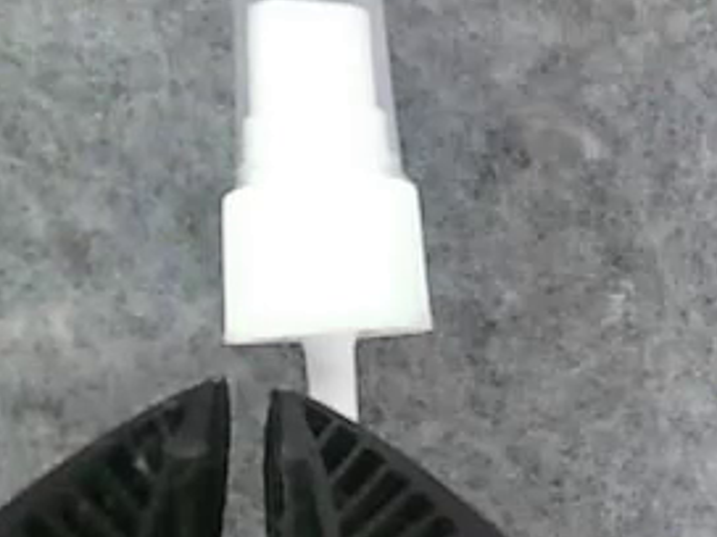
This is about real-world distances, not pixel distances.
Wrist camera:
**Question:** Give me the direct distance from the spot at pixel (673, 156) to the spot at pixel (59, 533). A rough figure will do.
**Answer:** Best guess: 4 in.

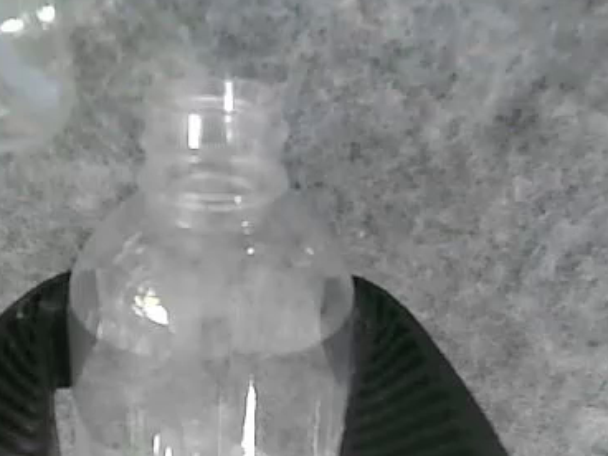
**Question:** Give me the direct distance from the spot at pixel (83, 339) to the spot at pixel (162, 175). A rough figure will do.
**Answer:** Best guess: 1 in.

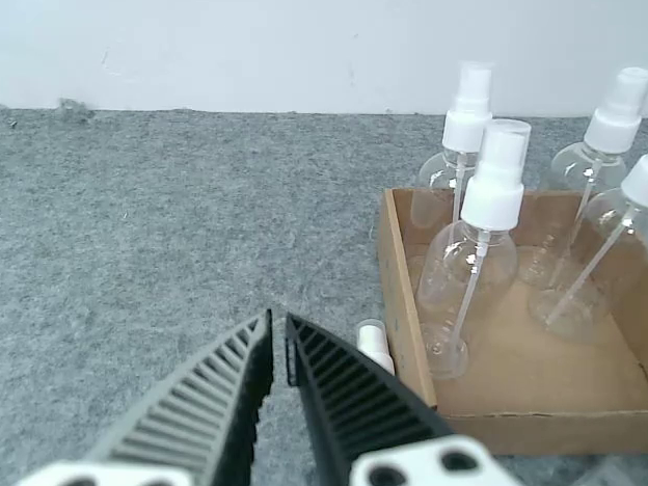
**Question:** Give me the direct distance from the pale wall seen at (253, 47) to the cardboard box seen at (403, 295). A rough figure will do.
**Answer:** Best guess: 13 in.

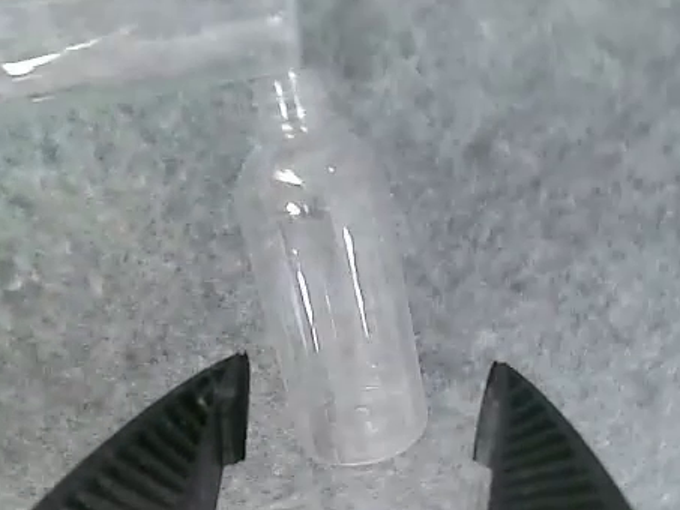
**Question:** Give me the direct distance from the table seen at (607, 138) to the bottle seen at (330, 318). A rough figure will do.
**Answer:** Best guess: 4 in.

